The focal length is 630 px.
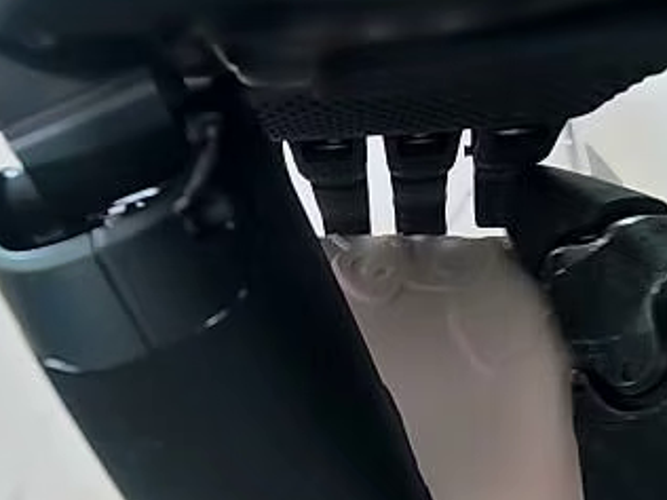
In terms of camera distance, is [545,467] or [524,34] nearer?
[524,34]

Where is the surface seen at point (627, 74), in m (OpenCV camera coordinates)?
(0.029, -0.017, 0.066)

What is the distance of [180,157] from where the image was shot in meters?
0.063

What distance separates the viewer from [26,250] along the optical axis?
63 millimetres

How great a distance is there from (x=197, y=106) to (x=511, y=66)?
3.1 cm

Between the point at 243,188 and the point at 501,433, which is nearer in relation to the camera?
the point at 243,188

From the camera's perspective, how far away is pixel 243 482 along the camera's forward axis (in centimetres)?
7.3

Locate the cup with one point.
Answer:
(473, 387)

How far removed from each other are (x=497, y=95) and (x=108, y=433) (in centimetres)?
5.6

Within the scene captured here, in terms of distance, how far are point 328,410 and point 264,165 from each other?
0.097 ft

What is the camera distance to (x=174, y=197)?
0.063m

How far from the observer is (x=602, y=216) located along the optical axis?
10.1 centimetres

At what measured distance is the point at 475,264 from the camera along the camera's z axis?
0.112 m

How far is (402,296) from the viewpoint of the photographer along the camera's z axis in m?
0.111

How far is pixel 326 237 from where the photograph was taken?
0.430 feet

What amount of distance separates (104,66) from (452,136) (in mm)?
67

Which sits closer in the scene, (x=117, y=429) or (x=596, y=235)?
(x=117, y=429)

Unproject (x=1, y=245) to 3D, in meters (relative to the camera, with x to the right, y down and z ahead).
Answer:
(-0.032, 0.000, 0.063)
